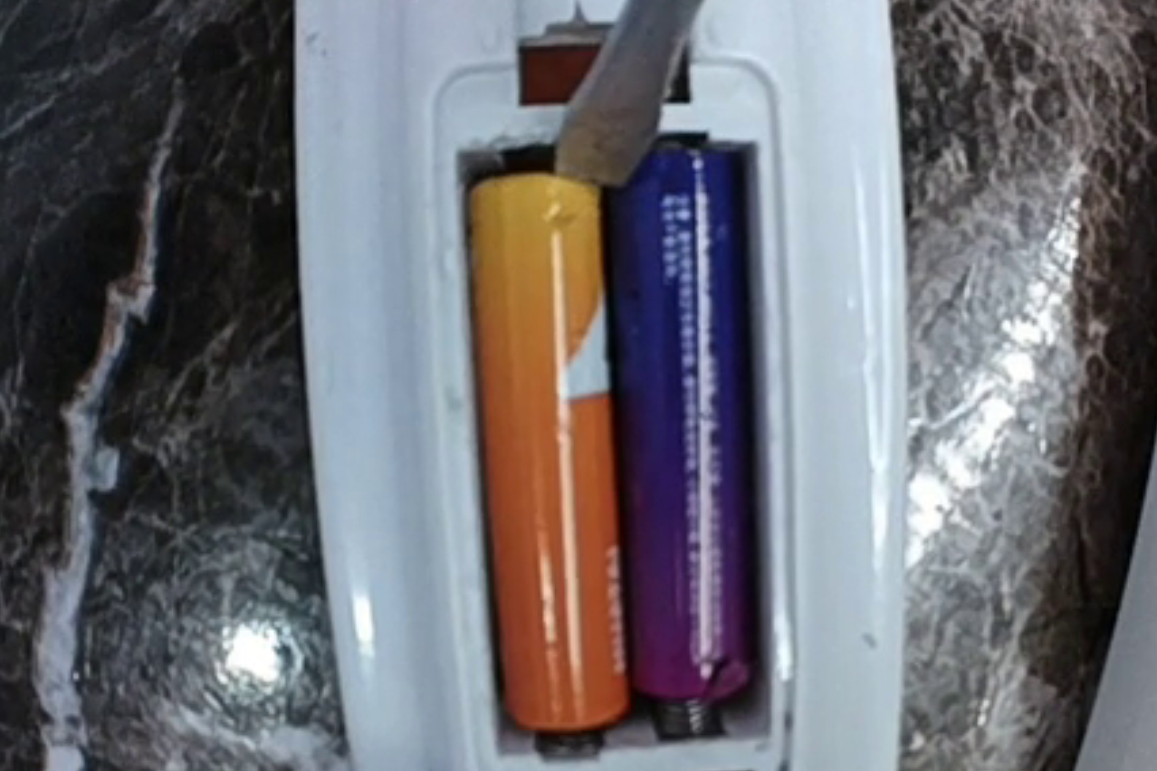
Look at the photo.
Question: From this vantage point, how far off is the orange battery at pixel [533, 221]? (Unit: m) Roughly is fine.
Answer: approx. 0.07 m

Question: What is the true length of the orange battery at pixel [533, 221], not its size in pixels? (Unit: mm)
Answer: approx. 42 mm

